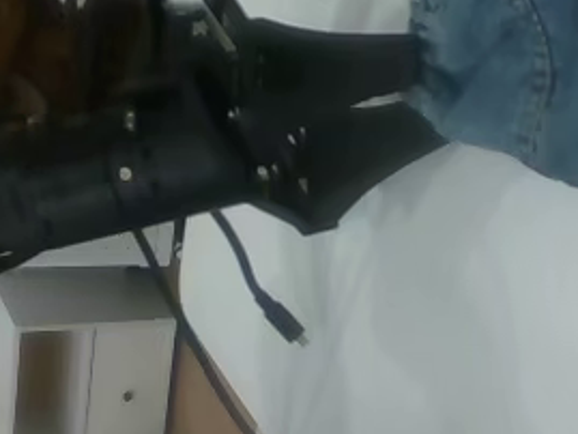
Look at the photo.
| the spot at (385, 80) observed depth (inches) | 19 |
| depth at the spot at (400, 224) (inches) | 23 |
| farther from camera (the spot at (357, 389) vs the spot at (480, 364)) | spot at (357, 389) |
| depth at the spot at (314, 278) (inches) | 26 |
